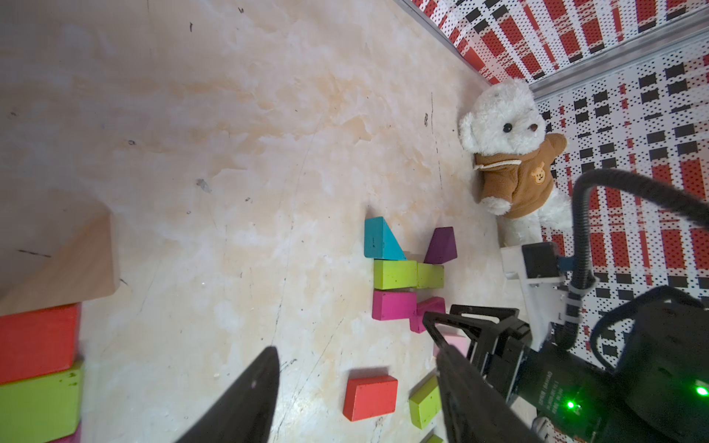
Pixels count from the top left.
[request] Measure the straight-line distance from the spot at 334,325 to the spot at 291,296.
Options: 0.055 metres | 0.118 metres
[reply] 0.055 metres
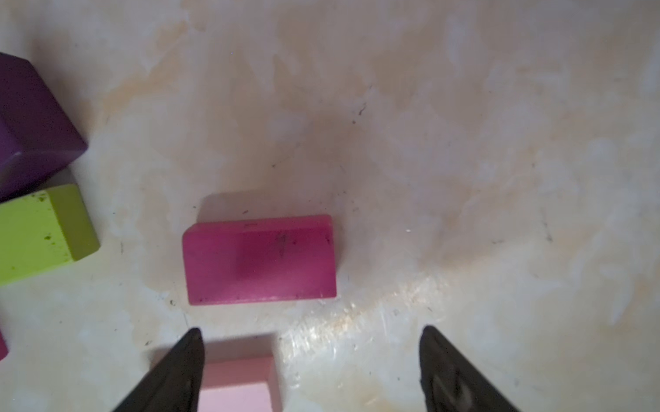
[request] Measure the straight-line distance from the spot at 243,163 to the spot at 517,62.
Options: 0.067 metres | 0.122 metres
[reply] 0.122 metres
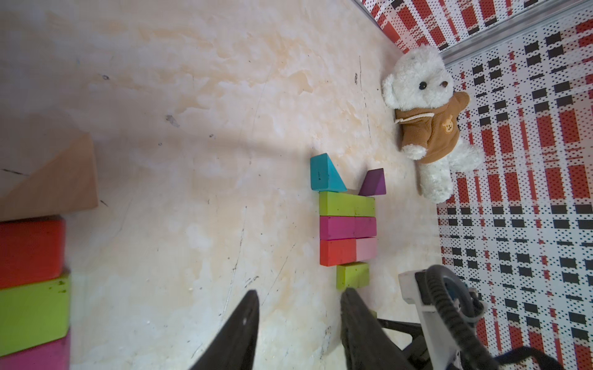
[request] Measure the straight-line distance from the spot at 101,278 to the spot at 73,245. Report lengths in meters.
[reply] 0.025 metres
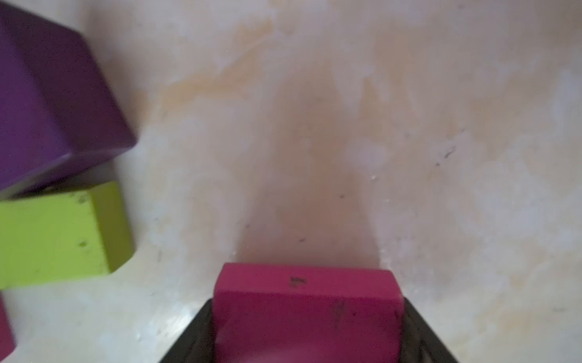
[request] Measure the straight-line distance from the spot at 321,104 to the spot at 14,235.
Options: 0.057 metres | 0.116 metres
[reply] 0.116 metres
